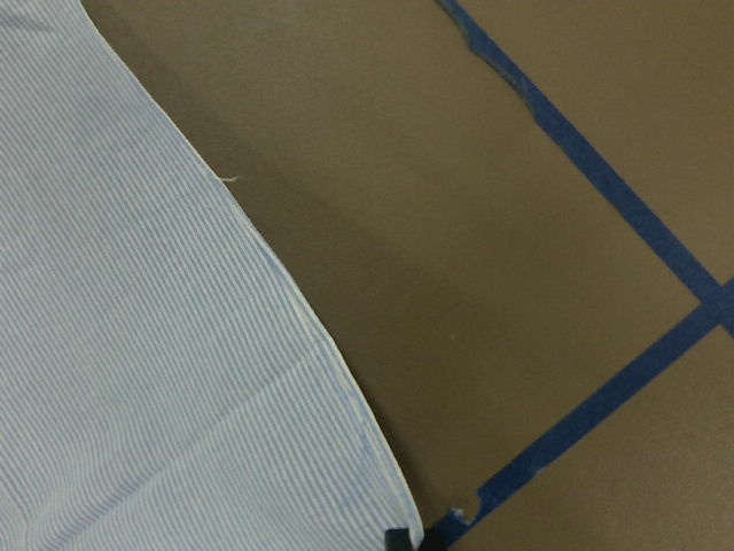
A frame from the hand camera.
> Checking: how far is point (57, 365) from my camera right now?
Around 0.225 meters.
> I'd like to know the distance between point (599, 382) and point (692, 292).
Best guess: 0.050 meters.
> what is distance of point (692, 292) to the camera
The depth is 0.206 meters.
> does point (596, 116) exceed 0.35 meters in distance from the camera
No.
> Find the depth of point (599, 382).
Approximately 0.207 meters.
